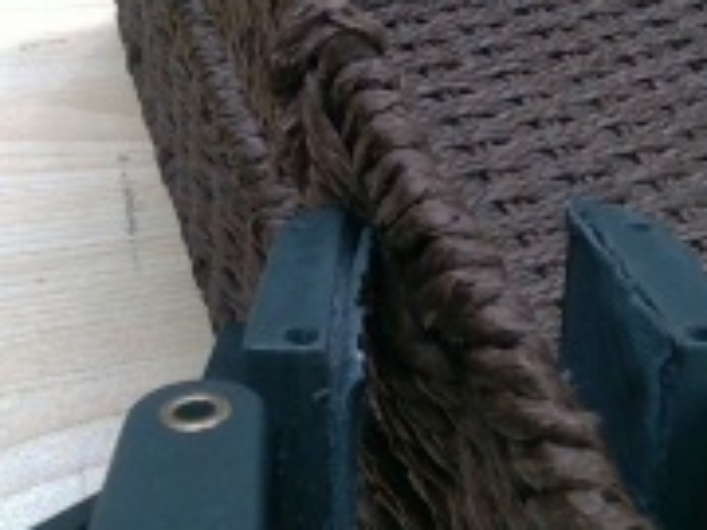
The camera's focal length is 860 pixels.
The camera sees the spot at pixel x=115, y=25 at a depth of 283 mm.
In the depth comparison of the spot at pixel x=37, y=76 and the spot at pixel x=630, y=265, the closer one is the spot at pixel x=630, y=265.
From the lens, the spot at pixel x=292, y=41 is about 100 mm away.
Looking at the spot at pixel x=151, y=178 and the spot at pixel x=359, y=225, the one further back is the spot at pixel x=151, y=178.
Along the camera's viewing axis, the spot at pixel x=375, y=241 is 92 mm out.
